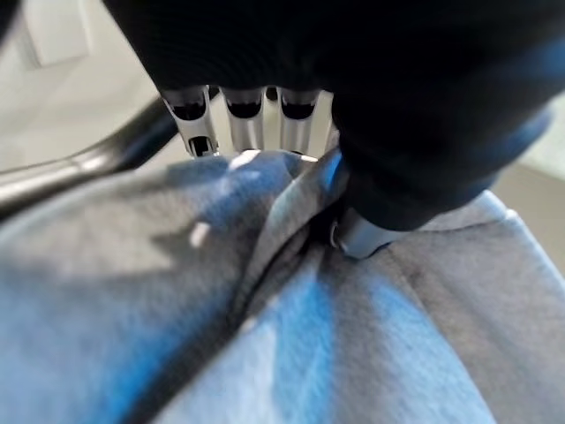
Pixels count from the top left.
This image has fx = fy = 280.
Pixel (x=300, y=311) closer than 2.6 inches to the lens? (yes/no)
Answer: No
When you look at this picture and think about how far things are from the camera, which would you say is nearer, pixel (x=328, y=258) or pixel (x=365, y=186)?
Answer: pixel (x=365, y=186)
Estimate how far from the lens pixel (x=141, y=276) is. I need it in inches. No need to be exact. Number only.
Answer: 4
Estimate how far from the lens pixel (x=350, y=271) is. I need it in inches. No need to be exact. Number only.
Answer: 4
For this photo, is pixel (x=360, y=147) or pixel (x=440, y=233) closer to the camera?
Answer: pixel (x=360, y=147)
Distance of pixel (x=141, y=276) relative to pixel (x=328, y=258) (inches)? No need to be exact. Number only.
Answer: 3
